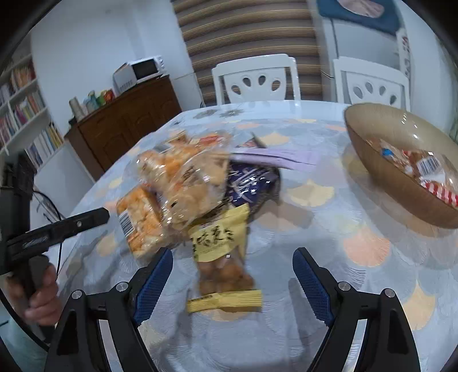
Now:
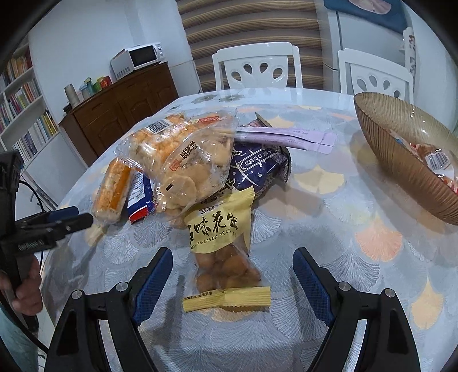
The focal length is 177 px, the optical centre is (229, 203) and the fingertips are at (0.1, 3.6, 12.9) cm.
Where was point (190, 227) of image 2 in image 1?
[193, 239]
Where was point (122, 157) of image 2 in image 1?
[131, 175]
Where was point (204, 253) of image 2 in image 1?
[205, 262]
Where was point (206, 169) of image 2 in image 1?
[205, 189]
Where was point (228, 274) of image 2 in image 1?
[225, 280]
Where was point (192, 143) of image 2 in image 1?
[192, 166]
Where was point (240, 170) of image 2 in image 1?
[235, 188]
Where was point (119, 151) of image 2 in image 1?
[128, 170]
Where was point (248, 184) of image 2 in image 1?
[243, 201]
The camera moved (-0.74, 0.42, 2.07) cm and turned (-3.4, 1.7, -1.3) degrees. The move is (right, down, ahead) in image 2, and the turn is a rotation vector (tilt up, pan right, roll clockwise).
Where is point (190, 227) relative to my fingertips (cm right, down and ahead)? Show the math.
Match in image 1: (193, 239)
Lens distortion: small
Corrected for the turn = (193, 239) rotated by (3.4, -1.7, 1.3) degrees = (187, 227)
Shift in x = 187 − 190 = -3 px, too small to triangulate
Depth ≈ 13.4 cm
Right of the camera ≈ -3.1 cm
Down from the camera ≈ 1.9 cm
From the fingertips = (right, down, depth) − fingertips = (-3.1, 1.9, 13.4) − (0.1, 3.6, 12.9) = (-3.2, -1.7, 0.5) cm
Would closing now pinch that exact spot? maybe
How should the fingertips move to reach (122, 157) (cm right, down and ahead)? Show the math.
Match in image 1: (131, 175)
Lens distortion: too large to triangulate
Depth ≈ 14.8 cm
Right of the camera ≈ -10.6 cm
Down from the camera ≈ -4.5 cm
From the fingertips = (right, down, depth) − fingertips = (-10.6, -4.5, 14.8) − (0.1, 3.6, 12.9) = (-10.7, -8.1, 1.9) cm
Would closing now pinch that exact spot? no
